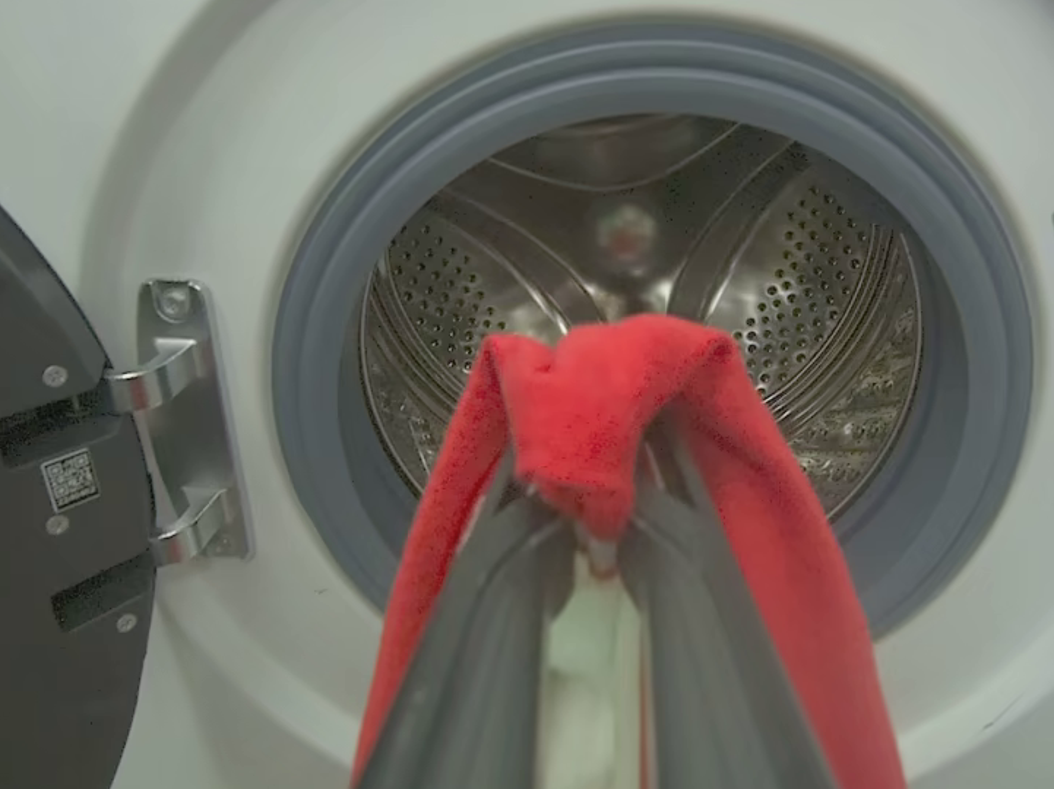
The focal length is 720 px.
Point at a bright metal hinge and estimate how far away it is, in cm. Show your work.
Pixel: (167, 392)
Edges: (146, 281), (195, 557)
Apparent size = sqrt((195 - 146)**2 + (557 - 281)**2) = 280 px
True size ~ 12.5 cm
Distance = focal length * true size / apparent size = 720 * 12.5 / 280 = 32.1 cm
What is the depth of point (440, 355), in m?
0.743
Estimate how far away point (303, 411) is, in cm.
32.9
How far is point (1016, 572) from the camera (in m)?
0.364
